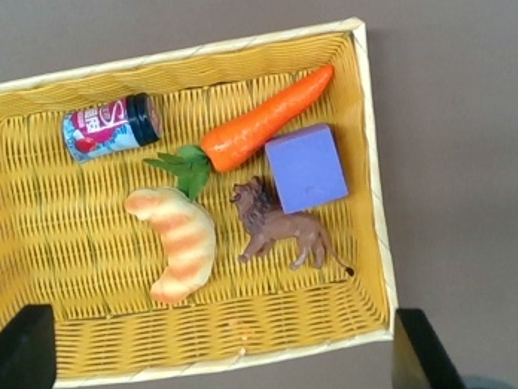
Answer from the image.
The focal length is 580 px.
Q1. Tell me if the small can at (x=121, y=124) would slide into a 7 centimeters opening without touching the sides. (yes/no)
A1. Yes

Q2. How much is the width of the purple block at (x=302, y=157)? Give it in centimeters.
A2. 5.8 centimeters

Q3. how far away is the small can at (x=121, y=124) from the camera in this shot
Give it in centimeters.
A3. 51.0 centimeters

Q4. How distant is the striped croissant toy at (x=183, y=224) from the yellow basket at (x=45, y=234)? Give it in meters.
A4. 0.151 meters

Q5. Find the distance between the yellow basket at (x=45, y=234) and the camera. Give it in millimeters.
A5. 574 millimeters

